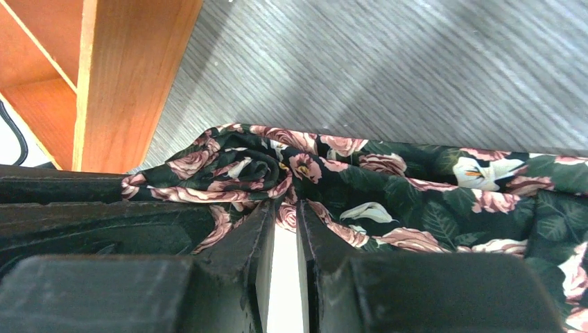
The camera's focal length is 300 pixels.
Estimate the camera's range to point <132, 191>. Somewhere near 10.3 cm.
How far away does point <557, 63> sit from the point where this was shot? Around 8.1 cm.
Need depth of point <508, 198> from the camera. It's 9.2 cm away.
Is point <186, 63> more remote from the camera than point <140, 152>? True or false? False
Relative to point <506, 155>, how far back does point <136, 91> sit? It's 6.1 cm farther away.
